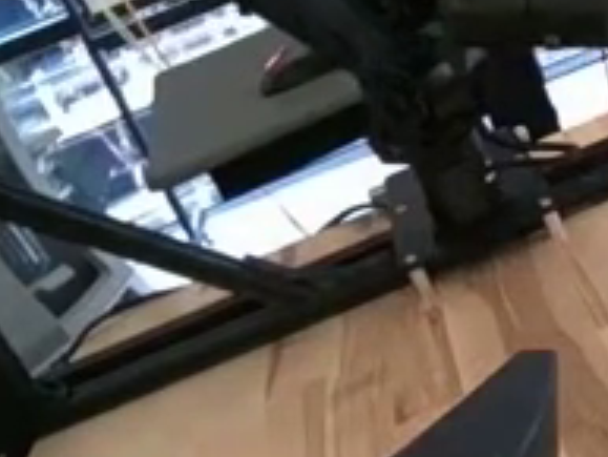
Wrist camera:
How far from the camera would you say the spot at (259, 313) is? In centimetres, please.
The depth is 81.0 centimetres.
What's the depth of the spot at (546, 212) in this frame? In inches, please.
It's roughly 29.2 inches from the lens.
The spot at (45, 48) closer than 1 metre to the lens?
No.
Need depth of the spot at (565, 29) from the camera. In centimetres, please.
Depth: 59.8 centimetres.
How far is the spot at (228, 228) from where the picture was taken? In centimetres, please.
That's 108.5 centimetres.
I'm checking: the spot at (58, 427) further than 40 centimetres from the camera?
Yes.
